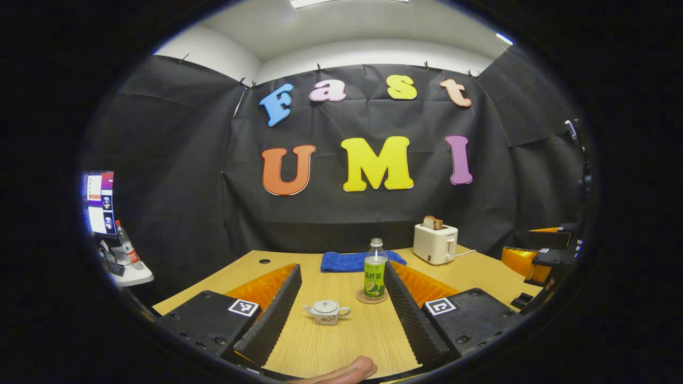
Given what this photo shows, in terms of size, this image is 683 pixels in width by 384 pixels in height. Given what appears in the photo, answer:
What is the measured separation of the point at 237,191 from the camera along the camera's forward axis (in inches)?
33.01

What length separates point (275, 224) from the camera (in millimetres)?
821

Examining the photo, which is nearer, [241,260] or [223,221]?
[241,260]

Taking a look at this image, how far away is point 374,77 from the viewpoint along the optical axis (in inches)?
32.62

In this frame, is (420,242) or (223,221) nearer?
(420,242)

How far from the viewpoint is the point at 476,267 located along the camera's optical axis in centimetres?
42.8

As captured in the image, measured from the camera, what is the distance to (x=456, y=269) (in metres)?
0.463

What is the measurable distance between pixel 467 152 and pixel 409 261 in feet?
2.252

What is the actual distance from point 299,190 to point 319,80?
851 millimetres

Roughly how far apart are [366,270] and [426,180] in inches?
22.74

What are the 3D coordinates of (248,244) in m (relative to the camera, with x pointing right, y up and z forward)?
(-0.529, -0.321, 0.843)

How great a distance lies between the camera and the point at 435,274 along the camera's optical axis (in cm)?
46.8

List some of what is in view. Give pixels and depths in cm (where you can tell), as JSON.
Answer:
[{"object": "water bottle", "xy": [375, 269]}, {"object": "coaster", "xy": [365, 300], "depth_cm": 38.7}, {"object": "table", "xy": [341, 341]}, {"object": "teapot", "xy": [326, 312], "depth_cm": 27.5}, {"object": "blue cloth", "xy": [350, 261], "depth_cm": 64.6}, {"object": "toaster", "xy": [435, 244], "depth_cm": 53.4}]

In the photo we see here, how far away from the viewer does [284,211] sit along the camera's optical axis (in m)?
0.823

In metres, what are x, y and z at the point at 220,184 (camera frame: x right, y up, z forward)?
(-0.711, 0.075, 0.827)

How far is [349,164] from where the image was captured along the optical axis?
0.814 metres

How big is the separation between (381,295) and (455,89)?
1.306 metres
